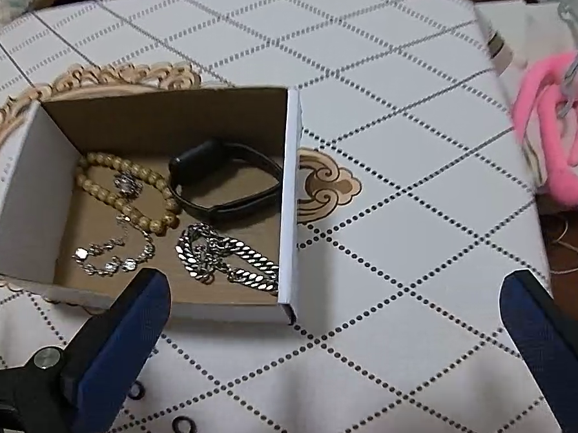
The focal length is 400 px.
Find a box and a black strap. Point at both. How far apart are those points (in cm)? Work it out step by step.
Box: pixel (48, 217), depth: about 21.9 cm
Black strap: pixel (206, 159), depth: about 24.2 cm
Offset in the image plane: about 12.2 cm
Depth offset = 24.2 - 21.9 = 2.3 cm
Straight-line distance = sqrt(offset in the image plane^2 + depth offset^2) = sqrt(12.2^2 + 2.3^2) = 12.4 cm
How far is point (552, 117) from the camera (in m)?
0.594
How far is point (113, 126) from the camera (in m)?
0.238
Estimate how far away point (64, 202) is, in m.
0.241
